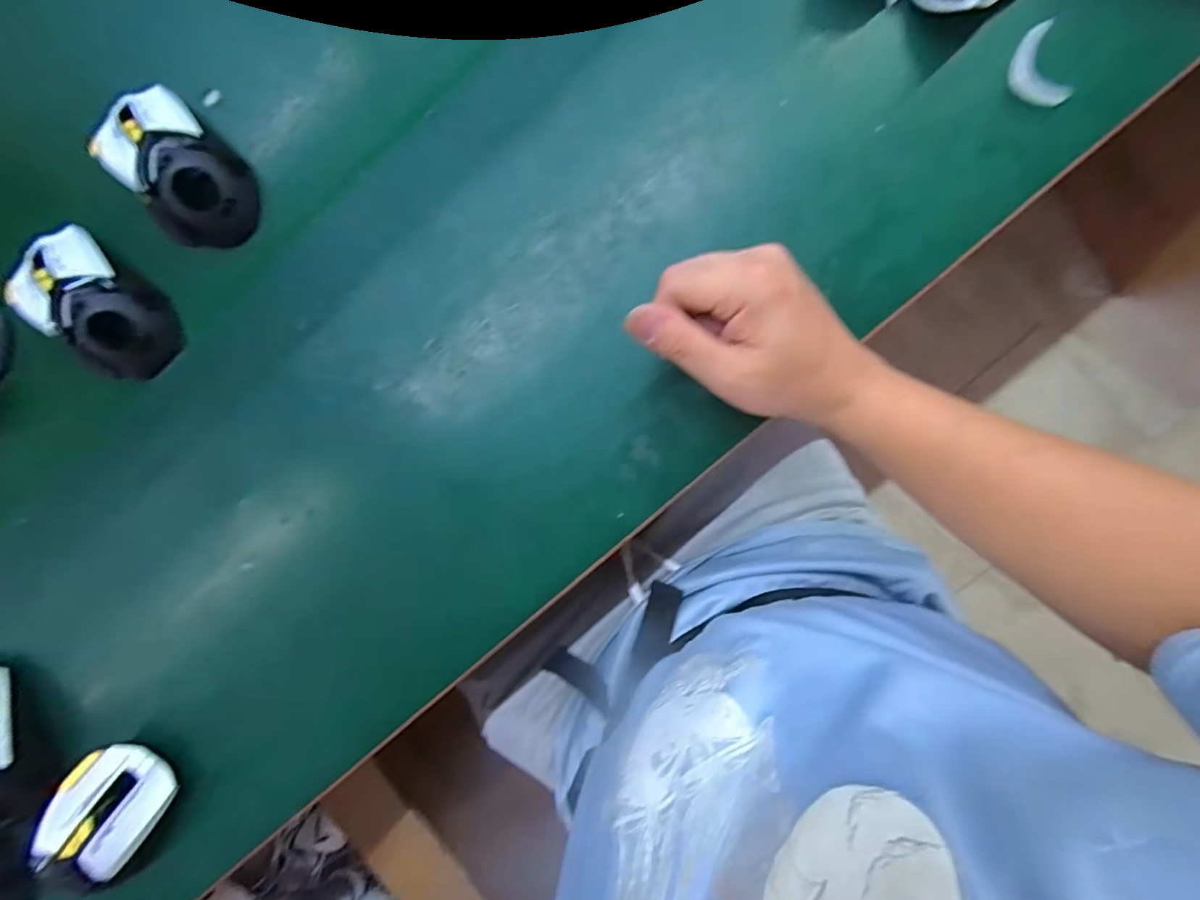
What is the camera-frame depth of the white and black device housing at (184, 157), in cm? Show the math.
Edges: (114, 101), (251, 238)
Physical size parallel to the image plane ≈ 13.0 cm
Apparent size = √((251 - 114)² + (238 - 101)²) = 194 px
Focal length ≈ 510 px
Depth = focal length · physical size / apparent size = 510 · 13.0 / 194 = 34.2 cm
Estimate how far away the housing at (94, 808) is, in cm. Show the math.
Edges: (140, 744), (45, 876)
Physical size parallel to the image plane ≈ 11.4 cm
Apparent size = √((140 - 45)² + (876 - 744)²) = 163 px
Depth = focal length · physical size / apparent size = 510 · 11.4 / 163 = 35.7 cm
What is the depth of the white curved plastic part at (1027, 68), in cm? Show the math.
Edges: (1047, 19), (1047, 108)
Physical size parallel to the image plane ≈ 5.3 cm
Apparent size = 108 - 19 = 89 px
Depth = focal length · physical size / apparent size = 510 · 5.3 / 89 = 30.4 cm
